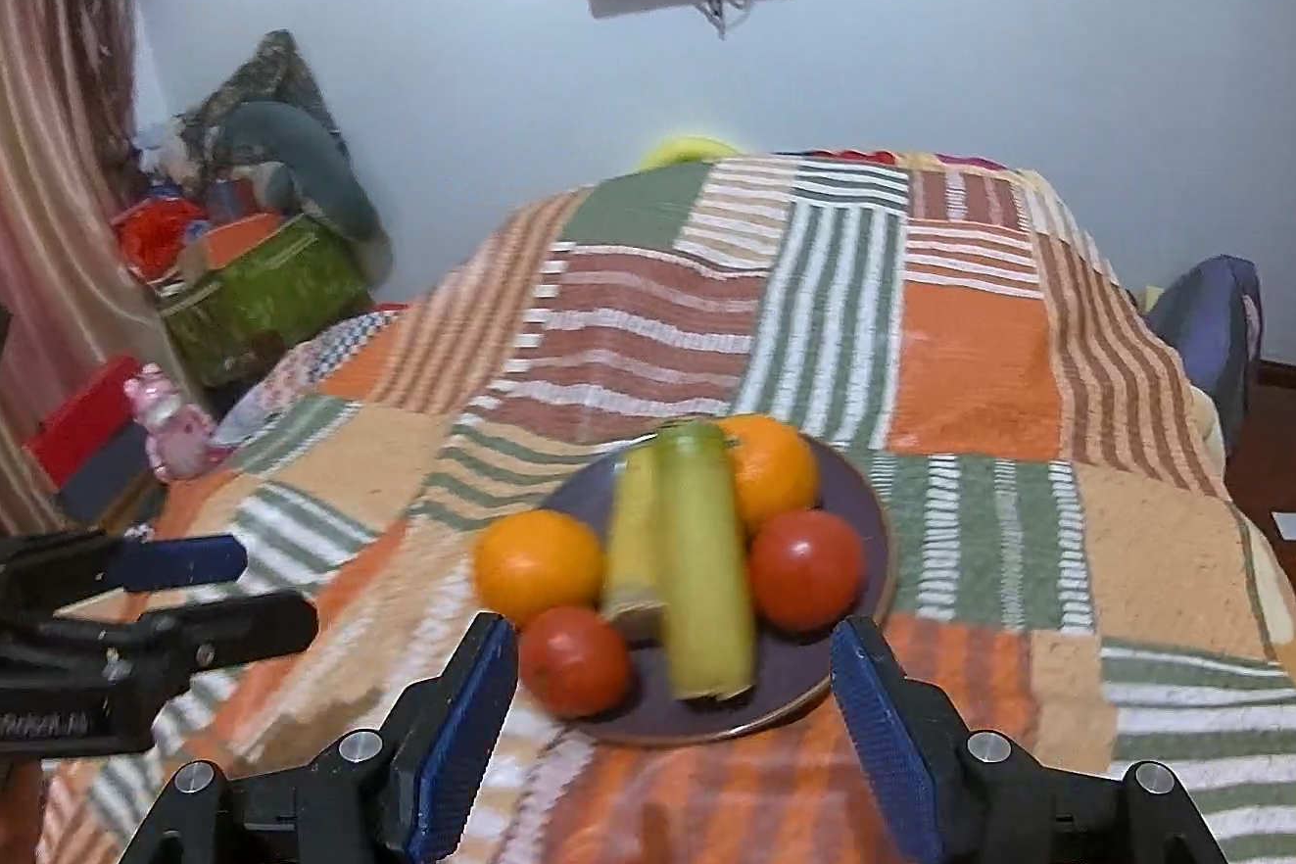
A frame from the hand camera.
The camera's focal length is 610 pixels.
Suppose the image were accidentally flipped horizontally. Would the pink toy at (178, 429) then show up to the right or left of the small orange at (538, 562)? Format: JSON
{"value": "right"}
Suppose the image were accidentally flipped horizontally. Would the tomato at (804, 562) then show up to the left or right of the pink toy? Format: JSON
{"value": "left"}
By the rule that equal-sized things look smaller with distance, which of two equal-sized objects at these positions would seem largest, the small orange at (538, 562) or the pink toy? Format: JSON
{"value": "the small orange"}
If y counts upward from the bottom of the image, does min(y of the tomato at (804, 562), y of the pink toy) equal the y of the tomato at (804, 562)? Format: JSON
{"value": "yes"}
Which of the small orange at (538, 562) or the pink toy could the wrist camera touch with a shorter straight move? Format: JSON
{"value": "the small orange"}
